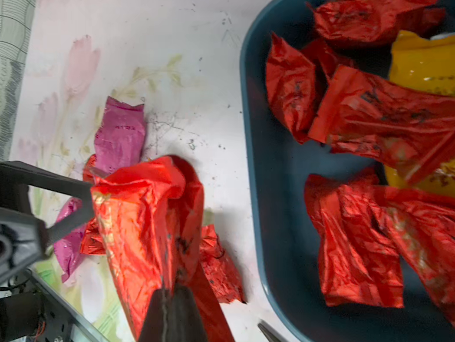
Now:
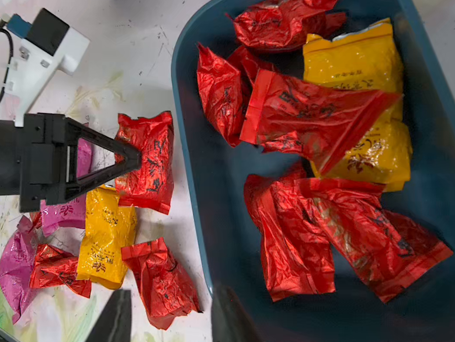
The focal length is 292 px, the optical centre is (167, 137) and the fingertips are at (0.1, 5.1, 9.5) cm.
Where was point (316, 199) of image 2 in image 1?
[391, 209]
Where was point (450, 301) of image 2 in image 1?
out of view
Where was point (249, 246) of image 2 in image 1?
[305, 246]
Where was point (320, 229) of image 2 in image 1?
[389, 241]
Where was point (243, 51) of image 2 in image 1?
[321, 44]
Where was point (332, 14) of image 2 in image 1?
[430, 10]
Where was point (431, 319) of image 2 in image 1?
out of view
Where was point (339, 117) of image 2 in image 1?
[434, 124]
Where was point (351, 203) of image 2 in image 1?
[431, 218]
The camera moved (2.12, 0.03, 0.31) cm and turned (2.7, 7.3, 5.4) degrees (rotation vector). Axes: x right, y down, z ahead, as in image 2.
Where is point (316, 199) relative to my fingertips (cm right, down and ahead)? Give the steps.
Match in image 1: (391, 209)
Lens distortion: small
With the camera's turn undone = (391, 209) rotated by (-2.7, -7.3, -5.4) degrees = (345, 199)
Shift in x = 345 - 316 = 29 px
Pixels from centre = 345 - 167 = 178 px
Depth = (focal length · move right - pixels from centre · move ahead) / shift = (292 · 2.12 - 178 · 0.31) / 29 = (619.04 - 55.18) / 29 = 563.86 / 29 = 19.4 cm
Right of the camera ≈ 9.9 cm
Down from the camera ≈ 3.9 cm
Offset = (right, down, depth) - fingertips = (9.9, 3.9, 19.4) - (0.1, 5.1, 9.5) = (9.8, -1.2, 9.9) cm
Between the fingers? no
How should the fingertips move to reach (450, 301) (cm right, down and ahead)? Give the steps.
Match in image 1: out of view, so can't triangulate
Estimated depth ≈ 17.4 cm
Right of the camera ≈ 16.9 cm
Down from the camera ≈ 9.2 cm
Offset = (right, down, depth) - fingertips = (16.9, 9.2, 17.4) - (0.1, 5.1, 9.5) = (16.8, 4.1, 7.9) cm
Between the fingers? no
